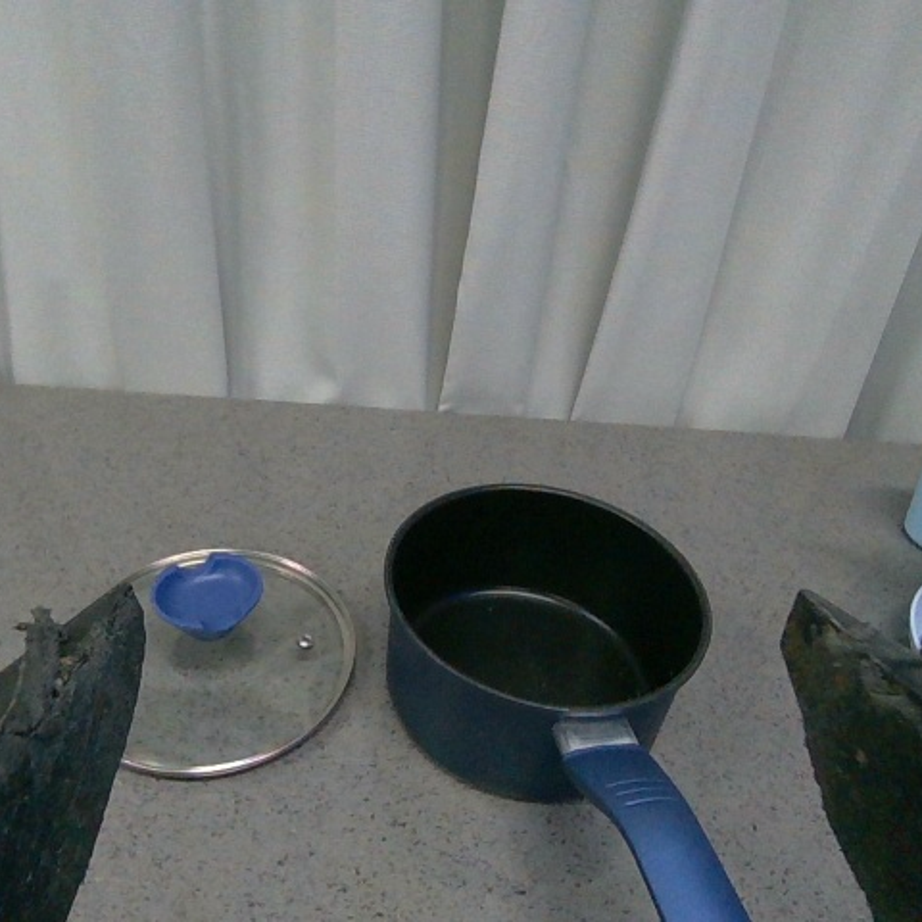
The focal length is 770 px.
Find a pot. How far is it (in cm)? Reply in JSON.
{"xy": [548, 629], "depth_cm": 48.1}
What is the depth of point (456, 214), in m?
0.625
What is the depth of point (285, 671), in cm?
44.8
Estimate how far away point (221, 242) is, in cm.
64.6
